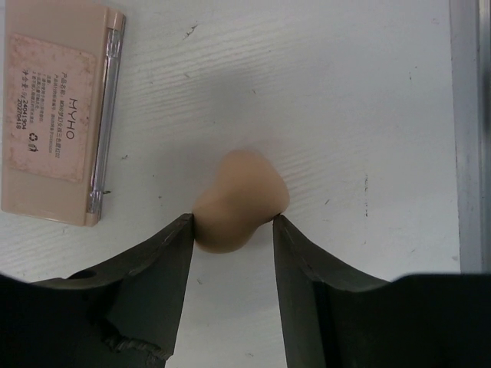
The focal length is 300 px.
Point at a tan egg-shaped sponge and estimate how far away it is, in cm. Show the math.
Pixel: (248, 195)
Edge pixels: (214, 181), (256, 229)
Size in the image = √((256 − 214)² + (229 − 181)²) = 64 px
True size ≈ 3.2 cm
Distance from the camera = focal length × true size ÷ size in the image = 300 × 3.2 ÷ 64 = 15.0 cm
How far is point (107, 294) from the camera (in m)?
0.06
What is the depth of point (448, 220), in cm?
17.9
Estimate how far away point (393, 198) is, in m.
0.17
